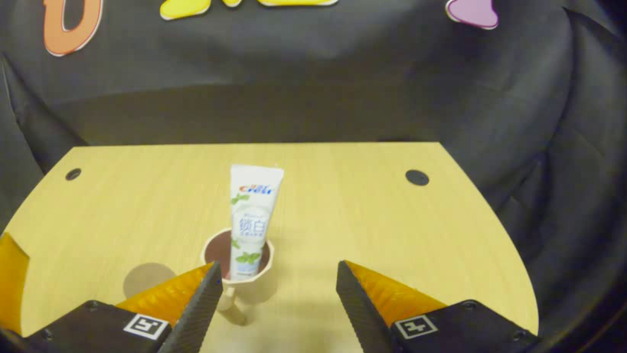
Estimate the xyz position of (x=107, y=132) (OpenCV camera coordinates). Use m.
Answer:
(-0.535, -0.137, 0.491)

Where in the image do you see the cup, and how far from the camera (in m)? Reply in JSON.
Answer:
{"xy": [216, 251], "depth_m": 0.239}

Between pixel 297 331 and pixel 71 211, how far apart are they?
48.9 cm

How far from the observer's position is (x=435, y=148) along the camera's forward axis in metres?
0.567

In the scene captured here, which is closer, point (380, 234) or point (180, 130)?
point (380, 234)

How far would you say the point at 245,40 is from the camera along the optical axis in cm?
38.8

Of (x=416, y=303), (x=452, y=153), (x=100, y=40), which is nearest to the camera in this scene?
(x=416, y=303)

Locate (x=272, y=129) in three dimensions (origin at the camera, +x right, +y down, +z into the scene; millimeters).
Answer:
(-87, -118, 532)

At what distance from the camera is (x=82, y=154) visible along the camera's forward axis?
487 mm

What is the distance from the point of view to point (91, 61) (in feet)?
1.148

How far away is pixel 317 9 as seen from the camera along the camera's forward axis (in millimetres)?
355

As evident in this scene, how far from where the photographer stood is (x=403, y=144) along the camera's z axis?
0.576 metres

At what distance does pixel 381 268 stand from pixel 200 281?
0.861 feet

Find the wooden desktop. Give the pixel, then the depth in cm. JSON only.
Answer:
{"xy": [373, 214], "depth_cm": 39.1}

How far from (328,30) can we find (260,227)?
15.61 inches

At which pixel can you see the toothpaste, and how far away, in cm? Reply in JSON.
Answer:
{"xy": [252, 219], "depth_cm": 20.4}

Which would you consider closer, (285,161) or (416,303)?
(416,303)

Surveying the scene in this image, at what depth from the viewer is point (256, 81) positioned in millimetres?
449

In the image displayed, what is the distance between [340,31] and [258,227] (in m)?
0.403

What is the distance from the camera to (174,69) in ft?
1.342
